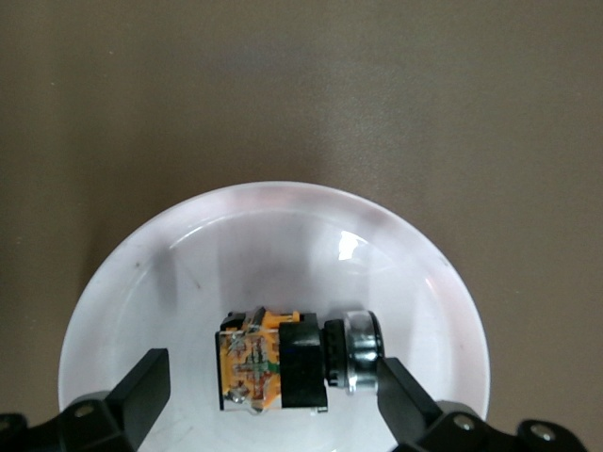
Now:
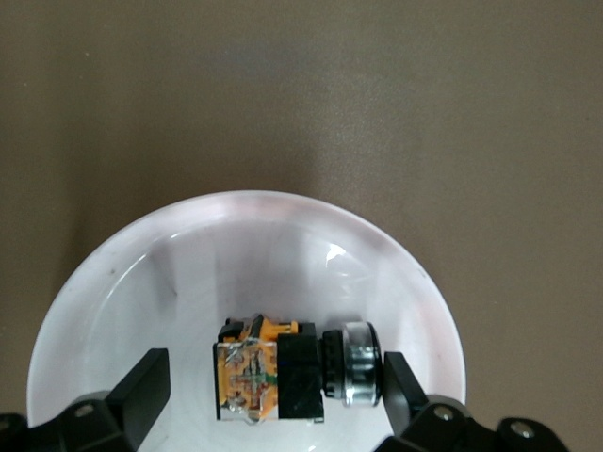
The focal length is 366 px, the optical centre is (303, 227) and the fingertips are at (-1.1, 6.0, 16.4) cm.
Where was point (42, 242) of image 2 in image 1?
[66, 242]
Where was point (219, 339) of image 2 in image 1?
[221, 328]
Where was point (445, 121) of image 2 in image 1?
[464, 110]
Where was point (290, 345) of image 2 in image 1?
[292, 333]
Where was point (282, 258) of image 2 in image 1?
[292, 249]
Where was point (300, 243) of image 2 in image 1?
[311, 233]
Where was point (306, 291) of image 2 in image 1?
[313, 281]
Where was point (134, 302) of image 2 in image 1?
[157, 295]
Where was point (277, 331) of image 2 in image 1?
[279, 321]
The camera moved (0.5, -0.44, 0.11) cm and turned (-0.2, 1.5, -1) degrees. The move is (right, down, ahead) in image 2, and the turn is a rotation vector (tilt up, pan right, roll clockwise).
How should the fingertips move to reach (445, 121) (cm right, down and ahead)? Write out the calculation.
Match in image 1: (464, 110)
Lens distortion: small
With the camera's turn undone = (464, 110) rotated by (0.2, -1.5, 1) degrees = (455, 113)
Shift in x = 455 - 445 = 10 px
Pixels from centre = 455 - 303 = 152 px
Depth = (focal length · move right - pixels from centre · move ahead) / shift = (366 · 0.5 - 152 · 0.11) / 10 = (183 - 16.72) / 10 = 166.28 / 10 = 16.6 cm
Right of the camera = (x - centre x) · depth / focal length = (445 - 303) · 16.6 / 366 = 6.4 cm
Down from the camera = (y - centre y) · depth / focal length = (121 - 227) · 16.6 / 366 = -4.8 cm
Offset = (right, down, depth) - fingertips = (6.4, -4.8, 16.6) - (-1.1, 6.0, 16.4) = (7.5, -10.8, 0.2) cm
Between the fingers? no
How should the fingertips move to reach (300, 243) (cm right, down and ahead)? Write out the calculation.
Match in image 1: (311, 233)
Lens distortion: small, but the parallax is too slight for a reliable depth
Depth by eye ≈ 16.2 cm
Right of the camera = (x - centre x) · depth / focal length = (300 - 303) · 16.2 / 366 = -0.1 cm
Down from the camera = (y - centre y) · depth / focal length = (243 - 227) · 16.2 / 366 = 0.7 cm
Offset = (right, down, depth) - fingertips = (-0.1, 0.7, 16.2) - (-1.1, 6.0, 16.4) = (1.0, -5.3, -0.2) cm
Between the fingers? no
